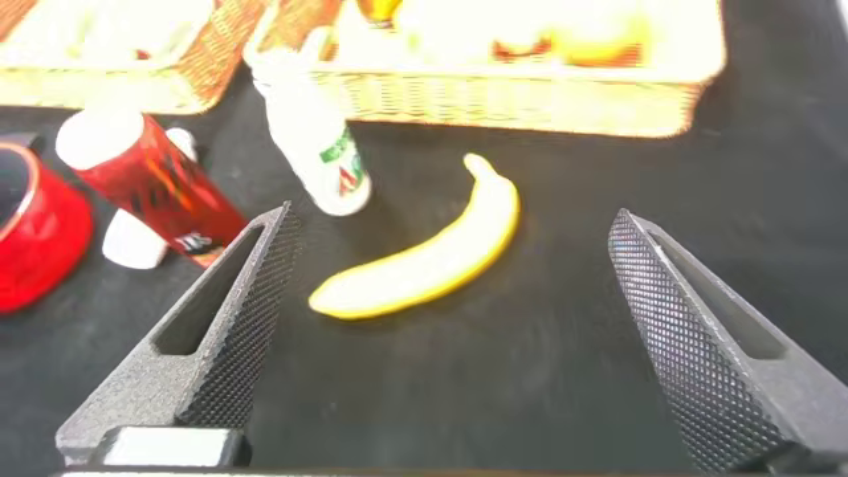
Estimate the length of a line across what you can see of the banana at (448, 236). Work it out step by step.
True span ≈ 16.1 cm
Opposite edges: (356, 319), (510, 182)
Apparent span = √((510 - 356)² + (319 - 182)²) = 206 px
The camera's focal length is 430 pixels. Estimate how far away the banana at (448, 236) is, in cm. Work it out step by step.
Distance from the camera = focal length × true span / apparent span = 430 × 16.1 / 206 = 33.6 cm
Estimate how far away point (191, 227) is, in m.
0.309
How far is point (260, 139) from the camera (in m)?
0.440
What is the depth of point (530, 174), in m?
0.368
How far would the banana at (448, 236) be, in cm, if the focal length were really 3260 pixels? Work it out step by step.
Distance from the camera = focal length × true span / apparent span = 3260 × 16.1 / 206 = 254.8 cm
